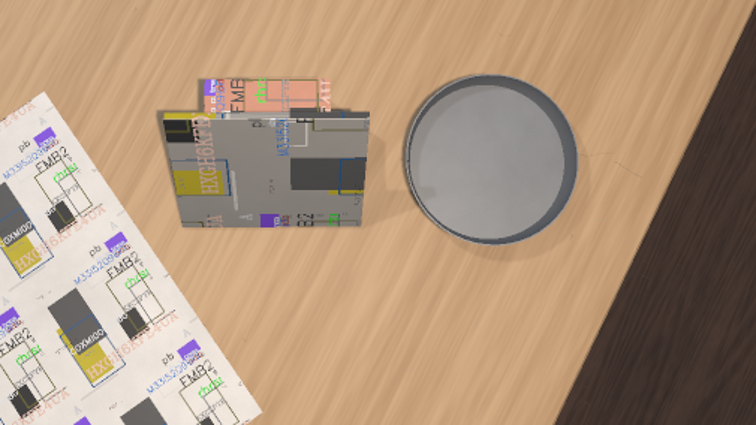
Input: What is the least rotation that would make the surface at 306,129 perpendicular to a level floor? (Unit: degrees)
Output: 32°
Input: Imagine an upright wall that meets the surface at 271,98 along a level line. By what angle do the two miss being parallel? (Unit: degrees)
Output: 90°
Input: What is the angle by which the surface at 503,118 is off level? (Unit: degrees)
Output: 0°
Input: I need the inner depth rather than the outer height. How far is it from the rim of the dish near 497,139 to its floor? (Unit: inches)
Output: 0.8 in
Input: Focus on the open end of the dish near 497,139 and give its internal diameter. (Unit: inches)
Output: 5.0 in
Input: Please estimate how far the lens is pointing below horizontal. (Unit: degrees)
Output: 85°
